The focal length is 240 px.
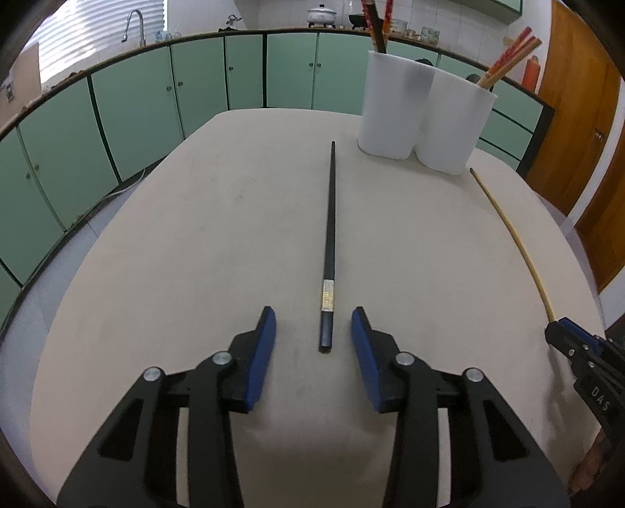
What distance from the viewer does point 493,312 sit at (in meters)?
0.130

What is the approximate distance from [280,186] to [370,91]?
139 mm

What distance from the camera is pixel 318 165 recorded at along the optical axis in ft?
0.747

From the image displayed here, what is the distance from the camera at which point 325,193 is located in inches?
7.74

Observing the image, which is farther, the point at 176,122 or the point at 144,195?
the point at 176,122

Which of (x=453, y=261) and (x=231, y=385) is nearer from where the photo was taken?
(x=231, y=385)

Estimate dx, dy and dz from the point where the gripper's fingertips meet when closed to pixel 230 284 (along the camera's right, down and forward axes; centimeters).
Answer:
(-4.9, -1.8, 0.4)

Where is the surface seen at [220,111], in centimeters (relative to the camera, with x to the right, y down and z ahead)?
(-65.6, -101.5, 137.1)

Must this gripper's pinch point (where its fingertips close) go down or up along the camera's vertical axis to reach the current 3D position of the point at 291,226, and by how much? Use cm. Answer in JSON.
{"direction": "up", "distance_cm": 5.6}

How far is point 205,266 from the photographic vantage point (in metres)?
0.142

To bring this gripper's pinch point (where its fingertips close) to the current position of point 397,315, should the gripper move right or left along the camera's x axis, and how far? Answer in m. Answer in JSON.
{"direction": "right", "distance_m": 0.047}

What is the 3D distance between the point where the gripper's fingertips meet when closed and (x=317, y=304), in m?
0.008

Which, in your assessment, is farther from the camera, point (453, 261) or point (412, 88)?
point (412, 88)

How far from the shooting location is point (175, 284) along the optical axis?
132mm

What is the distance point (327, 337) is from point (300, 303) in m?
0.026

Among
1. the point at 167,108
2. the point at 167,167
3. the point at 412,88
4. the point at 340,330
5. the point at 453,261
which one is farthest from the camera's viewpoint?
the point at 167,108

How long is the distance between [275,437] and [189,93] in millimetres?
1605

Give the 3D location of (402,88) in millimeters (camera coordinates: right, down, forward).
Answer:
(87, -165, 183)

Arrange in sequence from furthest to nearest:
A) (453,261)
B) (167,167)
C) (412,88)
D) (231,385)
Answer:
(167,167) > (412,88) > (453,261) > (231,385)

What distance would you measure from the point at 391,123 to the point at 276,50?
186.1cm

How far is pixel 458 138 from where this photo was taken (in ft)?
0.684

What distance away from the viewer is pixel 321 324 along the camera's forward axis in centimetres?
12.0

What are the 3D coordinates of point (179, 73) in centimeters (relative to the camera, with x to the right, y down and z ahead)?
(-76.2, -103.4, 89.9)

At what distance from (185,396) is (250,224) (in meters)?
0.127

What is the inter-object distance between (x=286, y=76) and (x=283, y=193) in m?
1.880

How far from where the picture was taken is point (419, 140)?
241mm

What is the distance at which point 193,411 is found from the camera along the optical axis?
0.052m
